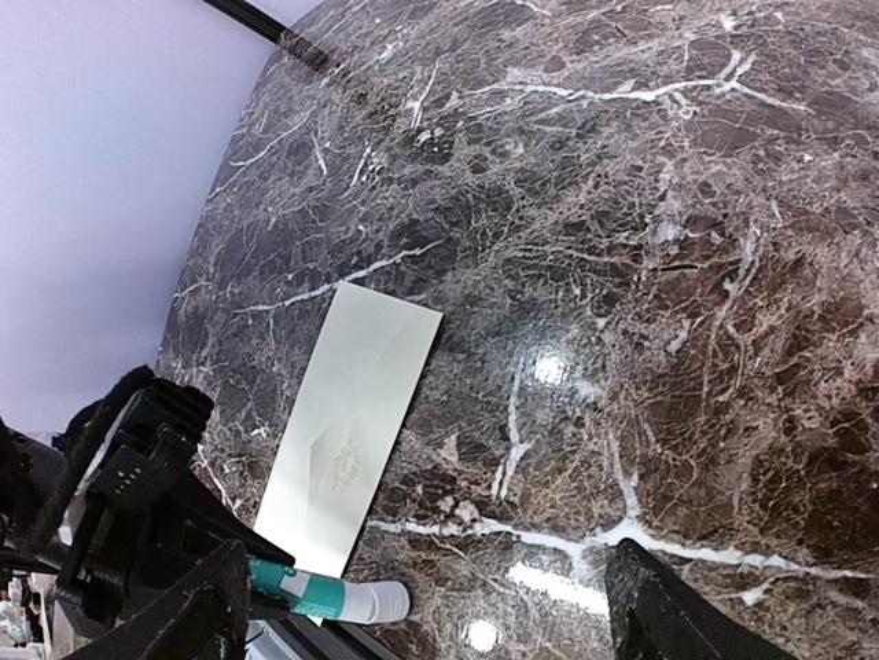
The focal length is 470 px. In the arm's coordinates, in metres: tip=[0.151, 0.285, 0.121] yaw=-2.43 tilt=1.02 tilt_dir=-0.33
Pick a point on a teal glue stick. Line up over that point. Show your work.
Teal glue stick: pixel (312, 594)
Going straight down, the gripper lands at: (603, 532)
Offset right in the picture: about -0.124 m
Offset up in the picture: about -0.030 m
Picture right, in the arm's axes = (cos(yaw), sin(yaw)) = (cos(-2.43), sin(-2.43)) = (-0.757, -0.653)
Picture up, in the arm's axes = (-sin(yaw), cos(yaw)) = (0.653, -0.757)
Move = offset right * picture right + offset up * picture up = -0.124 * (-0.757, -0.653) + (-0.030) * (0.653, -0.757) = (0.074, 0.104) m
Goal = tip + move = (0.151, 0.285) + (0.074, 0.104) = (0.225, 0.389) m
Length of the move = sqrt(0.074^2 + 0.104^2) = 0.128 m
Lined up already (within 0.02 m)? 0.128 >= 0.02, so no
